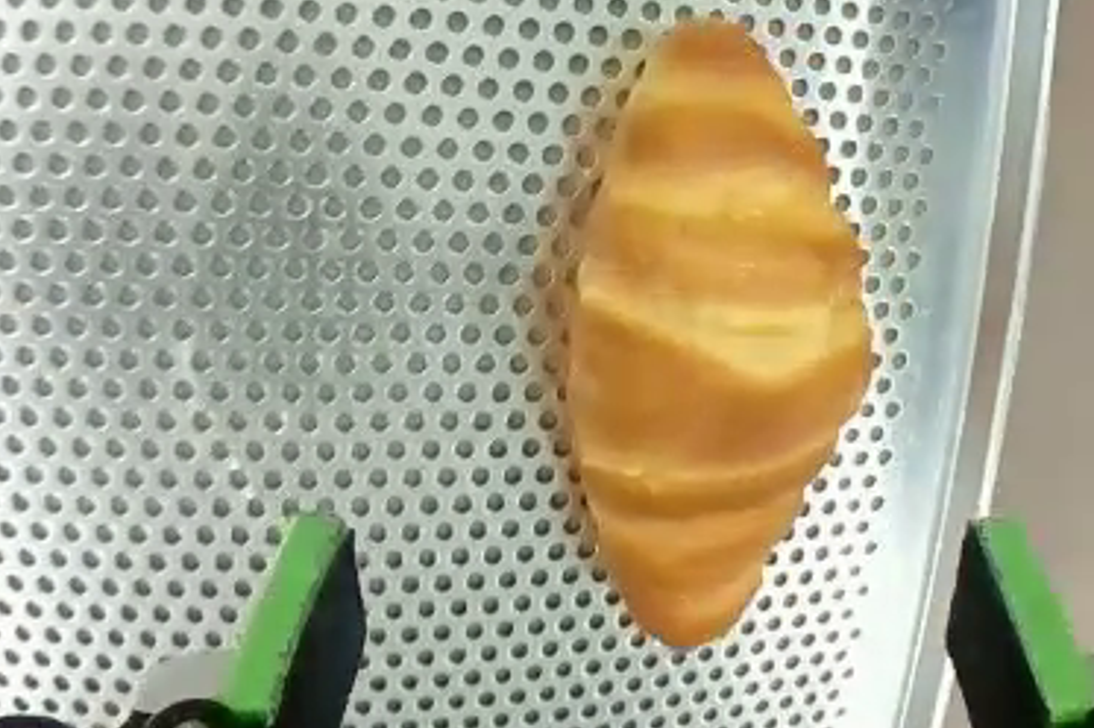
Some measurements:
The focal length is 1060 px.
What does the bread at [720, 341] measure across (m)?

It measures about 0.064 meters.

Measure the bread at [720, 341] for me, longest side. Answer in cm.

Around 13.9 centimeters, longest side.

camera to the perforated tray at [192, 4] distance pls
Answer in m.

Roughly 0.208 meters.

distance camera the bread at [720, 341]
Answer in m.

It's about 0.208 meters away.

